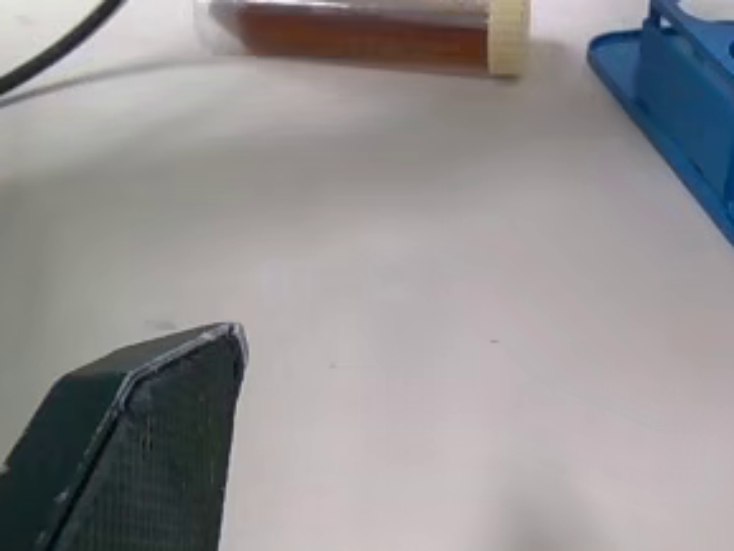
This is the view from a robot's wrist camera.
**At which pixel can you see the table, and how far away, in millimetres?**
450,493, 202 mm

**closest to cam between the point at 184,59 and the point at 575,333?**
the point at 575,333

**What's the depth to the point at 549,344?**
237 mm

